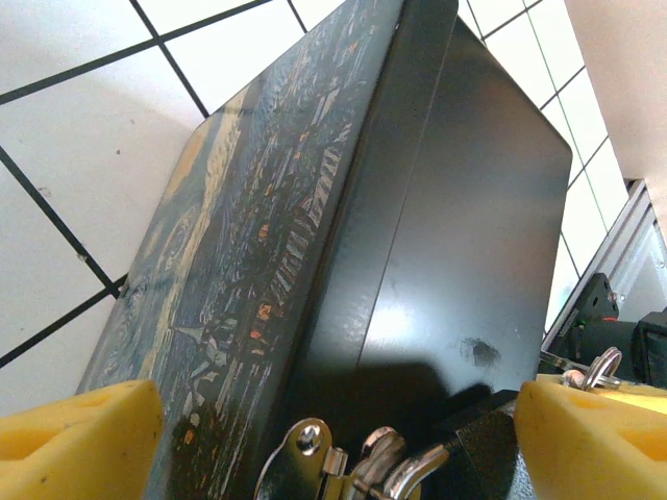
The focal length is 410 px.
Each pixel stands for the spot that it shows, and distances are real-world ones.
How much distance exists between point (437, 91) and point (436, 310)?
0.171 ft

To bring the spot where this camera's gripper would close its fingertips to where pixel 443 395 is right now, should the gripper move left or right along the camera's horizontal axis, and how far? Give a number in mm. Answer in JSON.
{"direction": "right", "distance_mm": 24}

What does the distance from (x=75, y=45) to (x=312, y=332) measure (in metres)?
0.22

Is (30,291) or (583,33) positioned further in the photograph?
(583,33)

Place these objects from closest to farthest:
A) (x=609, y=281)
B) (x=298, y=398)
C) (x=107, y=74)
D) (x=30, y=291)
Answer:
(x=298, y=398) → (x=30, y=291) → (x=107, y=74) → (x=609, y=281)

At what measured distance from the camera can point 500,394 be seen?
0.322 feet

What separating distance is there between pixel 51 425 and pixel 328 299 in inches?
2.08

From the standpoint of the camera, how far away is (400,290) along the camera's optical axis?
0.295 ft

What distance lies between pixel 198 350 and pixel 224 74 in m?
0.20

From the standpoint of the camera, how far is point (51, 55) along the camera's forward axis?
20.3cm

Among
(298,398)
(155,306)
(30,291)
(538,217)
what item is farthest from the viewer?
(30,291)

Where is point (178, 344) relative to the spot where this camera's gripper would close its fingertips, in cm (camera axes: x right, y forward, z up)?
(-4.6, 2.5, 0.8)

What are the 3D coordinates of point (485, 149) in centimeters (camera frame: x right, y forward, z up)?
(4.1, 11.0, 2.8)

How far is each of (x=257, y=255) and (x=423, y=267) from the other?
0.04 metres

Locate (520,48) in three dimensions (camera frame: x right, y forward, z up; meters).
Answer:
(0.204, 0.441, 0.220)

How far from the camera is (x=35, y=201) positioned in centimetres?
19.7

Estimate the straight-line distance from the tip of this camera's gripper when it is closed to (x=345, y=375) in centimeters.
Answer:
1.8

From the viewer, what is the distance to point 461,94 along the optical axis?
0.341ft

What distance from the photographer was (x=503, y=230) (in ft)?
0.38

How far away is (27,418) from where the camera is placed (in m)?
0.07

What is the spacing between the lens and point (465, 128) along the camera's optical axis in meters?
0.10

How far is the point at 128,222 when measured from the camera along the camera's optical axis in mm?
220

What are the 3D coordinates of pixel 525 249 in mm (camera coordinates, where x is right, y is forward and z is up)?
(57, 121, 1)

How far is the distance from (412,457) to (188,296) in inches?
3.27

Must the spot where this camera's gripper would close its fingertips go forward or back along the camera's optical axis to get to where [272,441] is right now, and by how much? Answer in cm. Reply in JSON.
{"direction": "back", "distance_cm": 2.3}

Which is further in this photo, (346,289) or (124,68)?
(124,68)

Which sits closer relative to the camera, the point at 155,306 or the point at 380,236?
the point at 380,236
